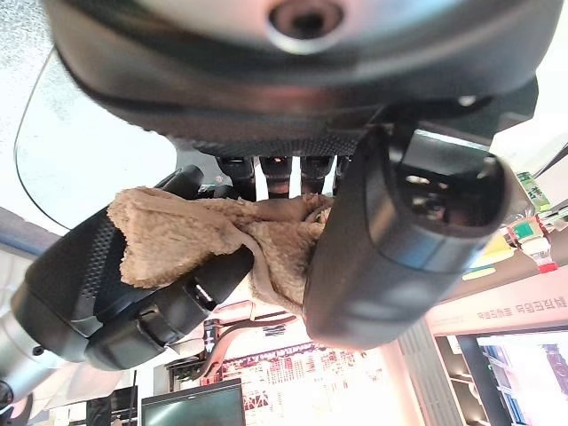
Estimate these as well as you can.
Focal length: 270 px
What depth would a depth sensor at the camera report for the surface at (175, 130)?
Looks like 2.5 inches.
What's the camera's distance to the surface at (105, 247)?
Approximately 7.4 inches.
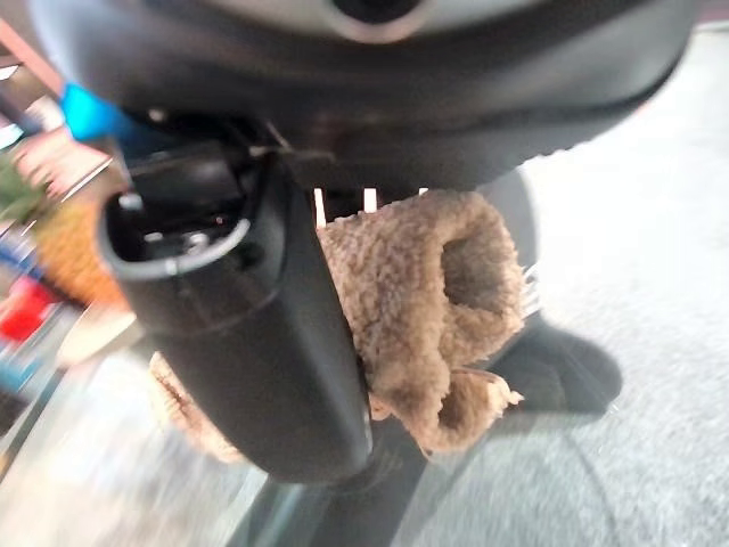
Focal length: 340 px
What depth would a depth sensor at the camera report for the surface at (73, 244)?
Looks like 13.9 inches.
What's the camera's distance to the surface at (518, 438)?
Approximately 16.6 inches.
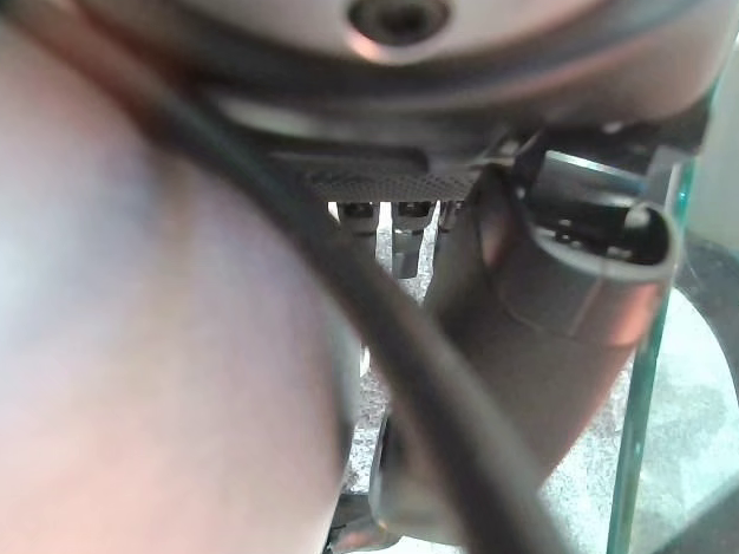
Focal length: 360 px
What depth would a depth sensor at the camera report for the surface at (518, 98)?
Looks like 2.0 inches.
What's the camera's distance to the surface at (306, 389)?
Approximately 2.9 inches.
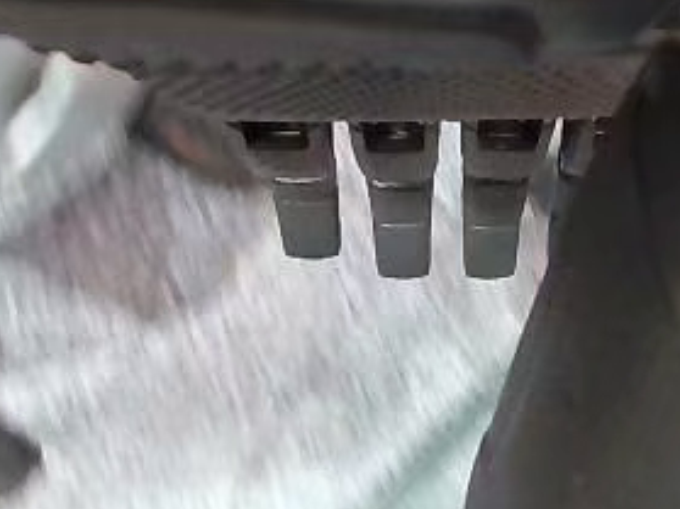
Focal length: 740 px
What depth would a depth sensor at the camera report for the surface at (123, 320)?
Looks like 22.7 inches.
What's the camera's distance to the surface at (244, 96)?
Approximately 3.3 inches.
